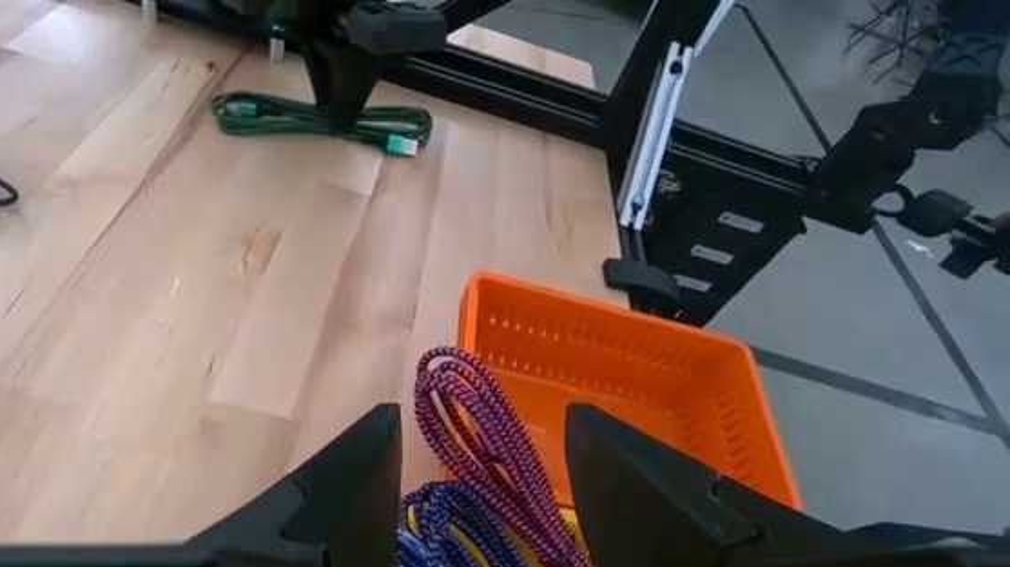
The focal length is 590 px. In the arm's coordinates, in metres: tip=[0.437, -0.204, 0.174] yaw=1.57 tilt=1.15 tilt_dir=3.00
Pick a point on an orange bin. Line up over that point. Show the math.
Orange bin: at (630, 363)
Where the gripper would land: below the image
Gap right in the image ~ 0.134 m
Gap up in the image ~ 0.147 m
Image right, in the arm's axes = (cos(yaw), sin(yaw)) = (cos(1.57), sin(1.57)) = (0.001, 1.000)
Image up, in the arm's axes = (-sin(yaw), cos(yaw)) = (-1.000, 0.001)
Move = gap right * image right + gap up * image up = 0.134 * (0.001, 1.000) + 0.147 * (-1.000, 0.001) = (-0.147, 0.134) m
Target = tip + move = (0.437, -0.204) + (-0.147, 0.134) = (0.290, -0.070) m
Length of the move = sqrt((-0.147)**2 + 0.134**2) = 0.199 m
Already lined up (within 0.02 m)? 0.199 >= 0.02, so no
